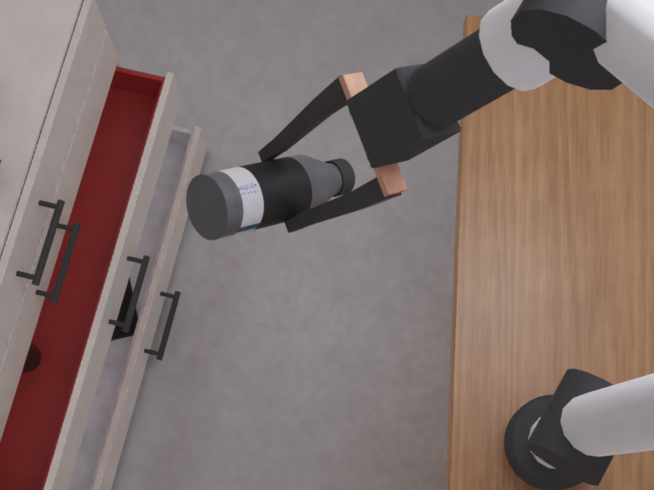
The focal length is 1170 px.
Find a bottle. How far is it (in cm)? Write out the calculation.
Position in the image: (263, 193)
Edges: (263, 162), (278, 223)
Size in the image = √((278 - 263)² + (223 - 162)²) = 63 px
Actual size ≈ 4.8 cm
Depth = focal length × actual size / size in the image = 1170 × 4.8 / 63 = 89.1 cm
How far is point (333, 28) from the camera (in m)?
2.329
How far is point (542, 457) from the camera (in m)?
1.068
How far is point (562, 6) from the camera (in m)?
0.631
